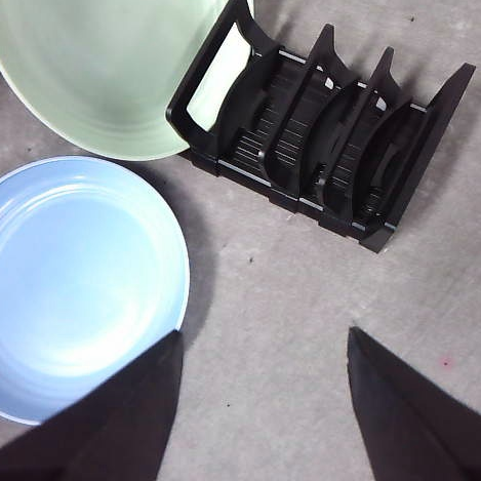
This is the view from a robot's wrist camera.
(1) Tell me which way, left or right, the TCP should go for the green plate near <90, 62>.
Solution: Hmm, left.
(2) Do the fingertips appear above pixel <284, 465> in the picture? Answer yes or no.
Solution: Yes.
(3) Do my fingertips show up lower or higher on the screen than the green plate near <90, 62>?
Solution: The fingertips are lower in the photo.
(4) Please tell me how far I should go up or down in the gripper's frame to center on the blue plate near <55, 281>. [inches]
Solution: The TCP, moving up or down in the gripper's own frame to center on the blue plate near <55, 281>, needs to go 3.8 in down.
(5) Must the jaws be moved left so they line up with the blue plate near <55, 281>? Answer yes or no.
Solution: Yes.
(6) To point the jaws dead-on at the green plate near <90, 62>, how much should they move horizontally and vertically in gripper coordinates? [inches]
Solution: It's 4.6 in left and 2.6 in up in the gripper's frame.
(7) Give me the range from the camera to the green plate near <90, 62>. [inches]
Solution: Roughly 12.5 in from the viewpoint.
